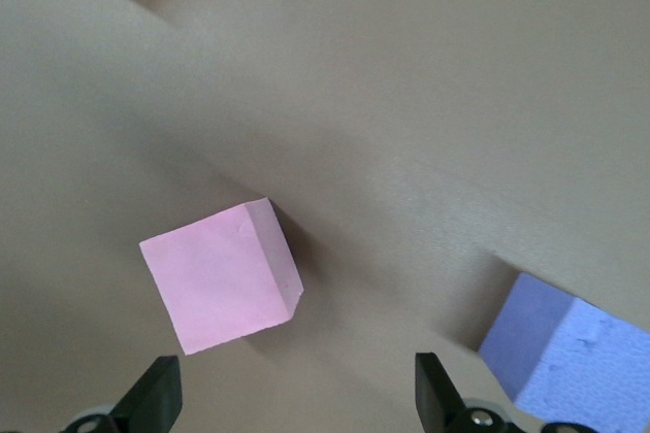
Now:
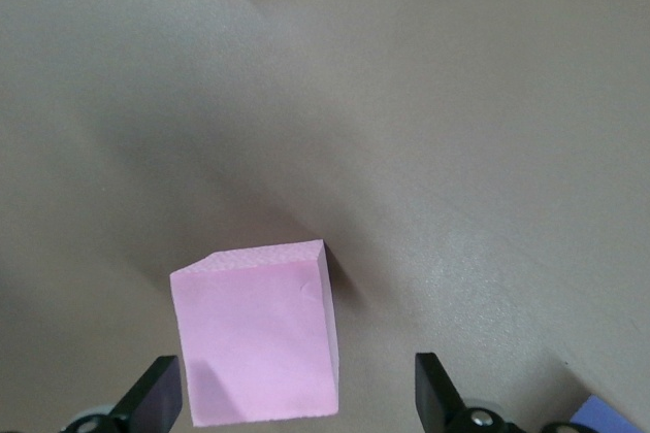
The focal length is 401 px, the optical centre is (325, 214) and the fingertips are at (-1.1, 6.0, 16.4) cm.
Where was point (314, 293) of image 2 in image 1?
[248, 230]
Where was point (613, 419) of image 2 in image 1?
[542, 287]
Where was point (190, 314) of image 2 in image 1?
[161, 270]
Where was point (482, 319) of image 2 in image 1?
[414, 231]
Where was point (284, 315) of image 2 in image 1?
[231, 252]
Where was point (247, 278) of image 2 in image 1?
[196, 232]
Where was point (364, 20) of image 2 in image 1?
[257, 9]
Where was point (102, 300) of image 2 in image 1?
[107, 290]
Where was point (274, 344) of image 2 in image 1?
[229, 277]
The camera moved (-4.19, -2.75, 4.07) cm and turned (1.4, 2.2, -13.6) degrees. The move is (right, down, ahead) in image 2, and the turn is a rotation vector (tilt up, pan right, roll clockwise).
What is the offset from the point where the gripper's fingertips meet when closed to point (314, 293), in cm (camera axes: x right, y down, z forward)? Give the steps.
In image 1: (248, 230)
Lens distortion: small
With the camera's turn undone = (248, 230) rotated by (-1.4, -2.2, 13.6) degrees = (229, 219)
Disparity in x = 229 − 314 = -85 px
Pixels from centre = 229 − 325 = -96 px
Depth = (focal length × move right − pixels from centre × move ahead) / disparity = (401 × (-4.19) − (-96) × 4.07) / (-85) = (-1680.19 − (-390.72)) / (-85) = -1289.47 / (-85) = 15.2 cm
Right of the camera = (x − centre x) × depth / focal length = (314 − 325) × 15.2 / 401 = -0.4 cm
Down from the camera = (y − centre y) × depth / focal length = (293 − 214) × 15.2 / 401 = 3.0 cm
Offset = (right, down, depth) − fingertips = (-0.4, 3.0, 15.2) − (-1.1, 6.0, 16.4) = (0.7, -3.0, -1.2) cm
Is that point where the fingertips would close? no
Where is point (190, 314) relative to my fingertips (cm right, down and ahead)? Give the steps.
In image 1: (161, 270)
Lens distortion: small
With the camera's turn undone = (161, 270) rotated by (-1.4, -2.2, 13.6) degrees = (132, 238)
Disparity in y = 238 − 314 = -76 px
Pixels from centre = 238 − 214 = 24 px
Depth = (focal length × move down − pixels from centre × move ahead) / disparity = (401 × (-2.75) − 24 × 4.07) / (-76) = (-1102.75 − 97.68) / (-76) = -1200.43 / (-76) = 15.8 cm
Right of the camera = (x − centre x) × depth / focal length = (190 − 325) × 15.8 / 401 = -5.3 cm
Down from the camera = (y − centre y) × depth / focal length = (314 − 214) × 15.8 / 401 = 3.9 cm
Offset = (right, down, depth) − fingertips = (-5.3, 3.9, 15.8) − (-1.1, 6.0, 16.4) = (-4.2, -2.1, -0.6) cm
Is that point where the fingertips would close? no
